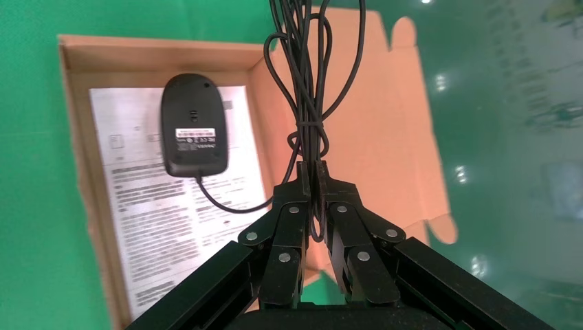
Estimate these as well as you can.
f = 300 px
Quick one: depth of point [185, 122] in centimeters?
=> 28.2 cm
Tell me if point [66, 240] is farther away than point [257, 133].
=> No
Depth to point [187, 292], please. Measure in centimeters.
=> 7.8 cm
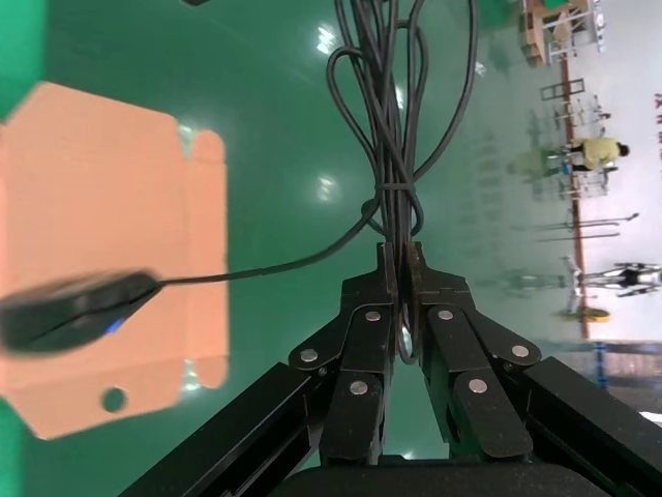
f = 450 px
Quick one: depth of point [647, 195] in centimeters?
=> 361.5 cm
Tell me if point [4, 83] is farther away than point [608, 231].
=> No
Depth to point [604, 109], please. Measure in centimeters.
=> 379.1 cm
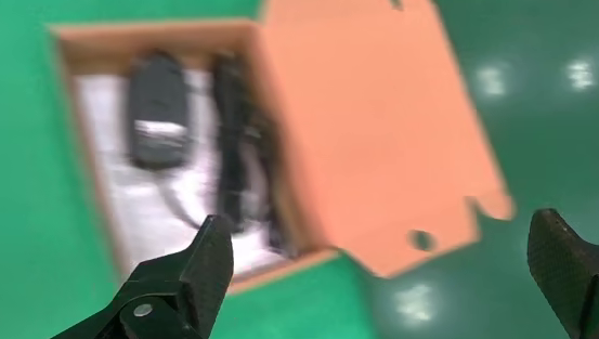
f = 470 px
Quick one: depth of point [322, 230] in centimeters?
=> 46.8 cm
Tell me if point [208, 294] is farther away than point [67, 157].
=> No
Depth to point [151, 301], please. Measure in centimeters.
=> 10.5 cm
